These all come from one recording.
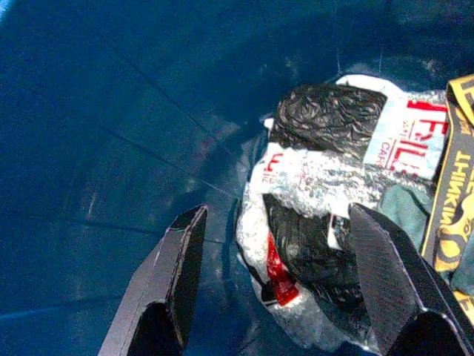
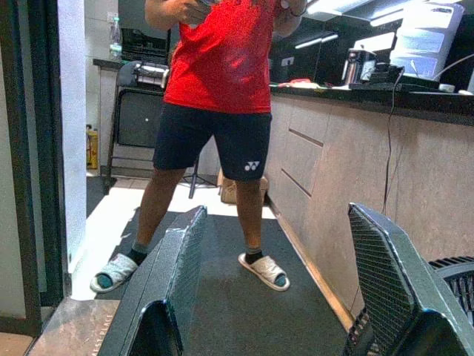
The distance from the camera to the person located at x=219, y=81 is 98.6 centimeters.
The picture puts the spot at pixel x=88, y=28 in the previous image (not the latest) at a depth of 13.4 centimeters.
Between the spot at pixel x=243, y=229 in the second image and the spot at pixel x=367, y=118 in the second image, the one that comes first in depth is the spot at pixel x=367, y=118 in the second image.
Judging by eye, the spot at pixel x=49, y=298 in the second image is 97.3 centimeters from the camera.
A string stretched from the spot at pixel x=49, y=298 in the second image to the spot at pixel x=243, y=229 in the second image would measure 72.9 centimeters.
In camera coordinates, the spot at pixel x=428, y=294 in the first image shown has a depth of 6.9 centimeters.
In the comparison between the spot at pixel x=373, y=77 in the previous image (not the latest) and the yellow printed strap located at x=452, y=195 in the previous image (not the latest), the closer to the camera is the yellow printed strap located at x=452, y=195 in the previous image (not the latest).
